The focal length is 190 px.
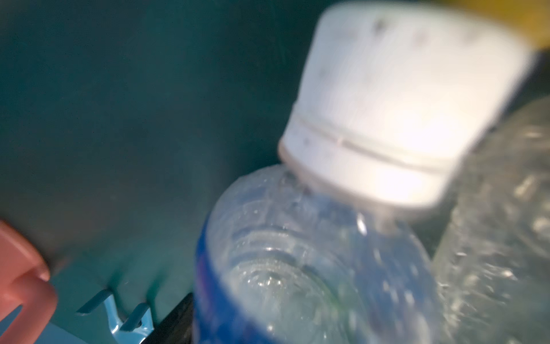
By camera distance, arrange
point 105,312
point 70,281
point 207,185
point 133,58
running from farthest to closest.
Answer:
point 105,312
point 70,281
point 207,185
point 133,58

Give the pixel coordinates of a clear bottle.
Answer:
[297,267]

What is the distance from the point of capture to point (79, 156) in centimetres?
9.2

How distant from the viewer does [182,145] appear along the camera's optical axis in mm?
81

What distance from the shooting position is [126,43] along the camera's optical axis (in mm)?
64

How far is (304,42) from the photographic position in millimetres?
57

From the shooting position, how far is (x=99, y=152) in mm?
89

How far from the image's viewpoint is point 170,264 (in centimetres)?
12.6

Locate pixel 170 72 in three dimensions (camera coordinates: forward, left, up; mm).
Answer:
(67, 35, 38)

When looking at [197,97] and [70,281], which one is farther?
[70,281]

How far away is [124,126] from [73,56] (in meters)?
0.025

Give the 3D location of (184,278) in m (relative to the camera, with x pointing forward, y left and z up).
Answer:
(0.132, 0.059, -0.056)

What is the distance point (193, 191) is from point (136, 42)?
2.18 inches

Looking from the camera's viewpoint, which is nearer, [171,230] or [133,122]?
[133,122]

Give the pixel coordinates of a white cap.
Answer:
(402, 104)

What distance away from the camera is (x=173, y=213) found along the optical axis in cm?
10.2

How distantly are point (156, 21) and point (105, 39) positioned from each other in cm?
2.1

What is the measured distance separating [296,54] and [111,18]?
60mm

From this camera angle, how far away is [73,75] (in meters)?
0.073
